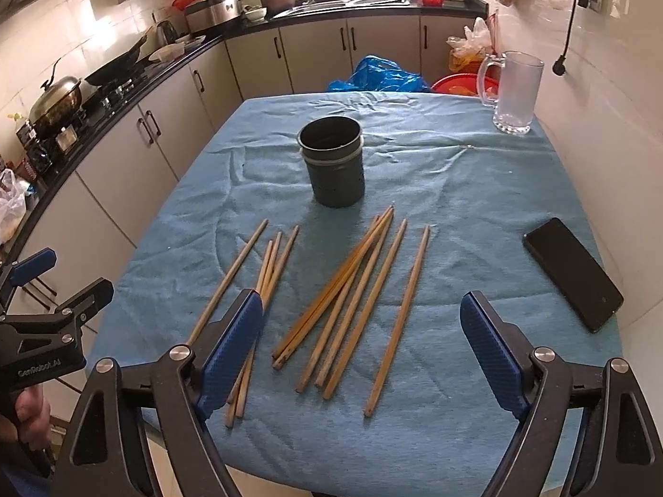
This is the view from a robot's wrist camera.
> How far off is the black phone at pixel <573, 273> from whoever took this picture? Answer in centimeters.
29.1 cm
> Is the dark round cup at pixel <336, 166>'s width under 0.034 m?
no
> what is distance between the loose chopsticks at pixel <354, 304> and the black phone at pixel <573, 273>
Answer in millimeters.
277 mm
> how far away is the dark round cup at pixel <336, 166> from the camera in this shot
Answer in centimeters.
34.9 cm
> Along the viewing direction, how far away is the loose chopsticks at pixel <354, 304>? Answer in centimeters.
30.3 cm
